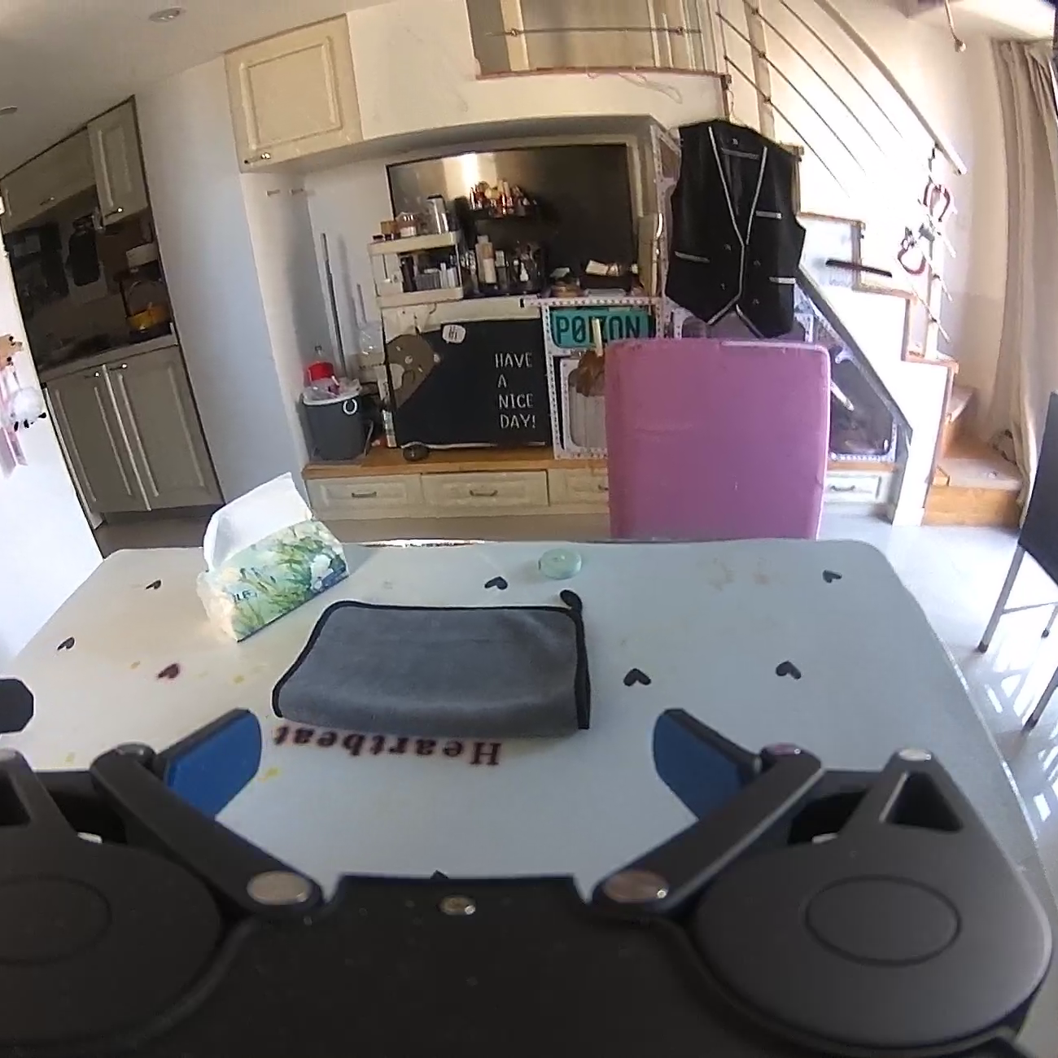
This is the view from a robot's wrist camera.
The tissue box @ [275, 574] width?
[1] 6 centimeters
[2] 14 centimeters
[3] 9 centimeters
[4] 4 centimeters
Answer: 3
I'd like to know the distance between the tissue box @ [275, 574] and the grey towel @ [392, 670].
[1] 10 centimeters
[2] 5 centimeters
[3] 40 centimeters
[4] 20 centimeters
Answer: 4
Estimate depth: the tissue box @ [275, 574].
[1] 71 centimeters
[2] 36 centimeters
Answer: 1
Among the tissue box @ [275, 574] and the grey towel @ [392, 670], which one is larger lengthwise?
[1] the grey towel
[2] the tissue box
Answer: 1
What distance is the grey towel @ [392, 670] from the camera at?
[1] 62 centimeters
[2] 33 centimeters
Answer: 1
